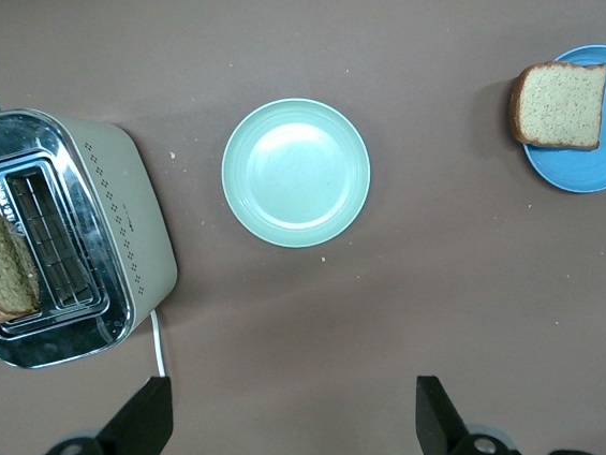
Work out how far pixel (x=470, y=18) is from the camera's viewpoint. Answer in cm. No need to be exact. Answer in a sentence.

That's 55 cm.

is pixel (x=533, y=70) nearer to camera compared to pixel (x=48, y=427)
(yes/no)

yes

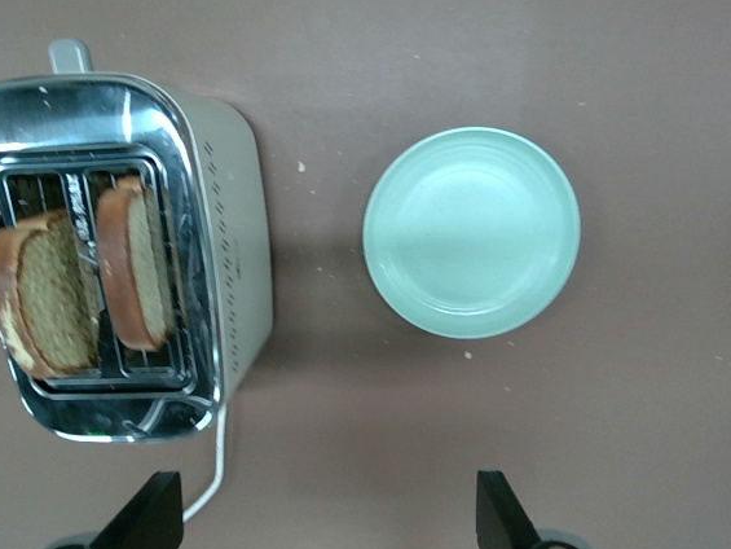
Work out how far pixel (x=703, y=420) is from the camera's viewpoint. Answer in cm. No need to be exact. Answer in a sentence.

That's 53 cm.

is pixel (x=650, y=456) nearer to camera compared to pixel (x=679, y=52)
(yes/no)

no

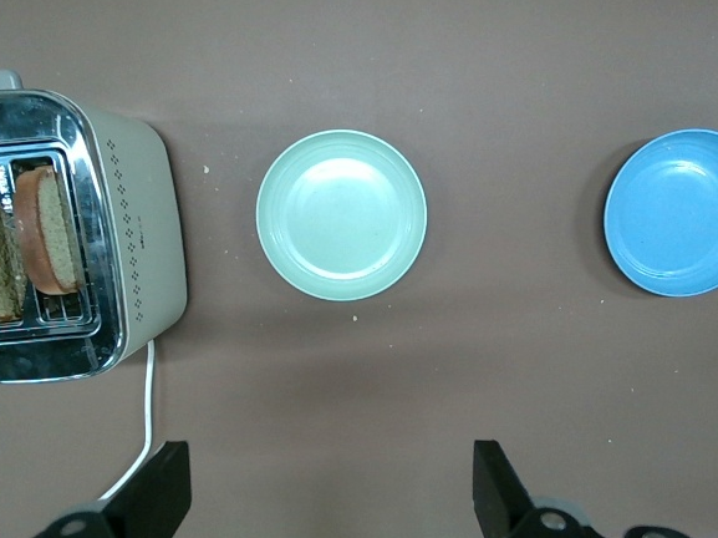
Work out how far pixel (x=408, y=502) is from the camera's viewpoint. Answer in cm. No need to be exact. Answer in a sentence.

That's 65 cm.

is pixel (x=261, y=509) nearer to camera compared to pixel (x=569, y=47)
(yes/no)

no

